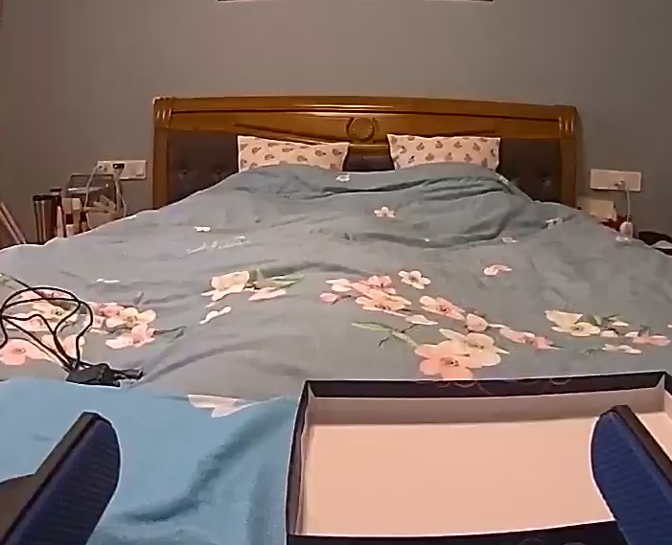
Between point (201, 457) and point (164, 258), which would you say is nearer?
point (201, 457)

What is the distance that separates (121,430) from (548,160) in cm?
224.5

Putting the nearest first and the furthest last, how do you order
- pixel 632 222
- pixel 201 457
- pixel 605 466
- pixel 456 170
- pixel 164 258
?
pixel 605 466, pixel 201 457, pixel 164 258, pixel 456 170, pixel 632 222

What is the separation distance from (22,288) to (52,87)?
6.258 ft

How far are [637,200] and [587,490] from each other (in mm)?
2454

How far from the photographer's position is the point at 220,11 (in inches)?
93.96

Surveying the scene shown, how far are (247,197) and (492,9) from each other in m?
1.337

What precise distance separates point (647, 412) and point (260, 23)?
2364 millimetres

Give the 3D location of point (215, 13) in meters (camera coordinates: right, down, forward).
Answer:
(-0.539, -1.133, 2.391)

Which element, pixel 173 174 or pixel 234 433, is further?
pixel 173 174

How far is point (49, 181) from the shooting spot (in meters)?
2.626

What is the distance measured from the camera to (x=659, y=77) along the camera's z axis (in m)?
2.280

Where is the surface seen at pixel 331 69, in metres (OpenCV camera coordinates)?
(-0.023, -0.861, 2.409)

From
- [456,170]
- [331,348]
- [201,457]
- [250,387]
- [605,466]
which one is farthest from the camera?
[456,170]

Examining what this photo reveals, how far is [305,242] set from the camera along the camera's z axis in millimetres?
1242

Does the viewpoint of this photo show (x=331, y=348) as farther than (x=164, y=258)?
No

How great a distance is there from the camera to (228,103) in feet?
7.917

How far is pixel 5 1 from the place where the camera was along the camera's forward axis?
2438 millimetres

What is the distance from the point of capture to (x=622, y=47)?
2.268m

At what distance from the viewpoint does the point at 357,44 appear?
237.5 cm

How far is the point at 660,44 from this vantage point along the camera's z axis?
224.4 cm

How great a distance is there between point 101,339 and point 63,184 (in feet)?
6.742

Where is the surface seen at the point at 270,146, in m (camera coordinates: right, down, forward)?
(-0.260, -0.501, 2.306)
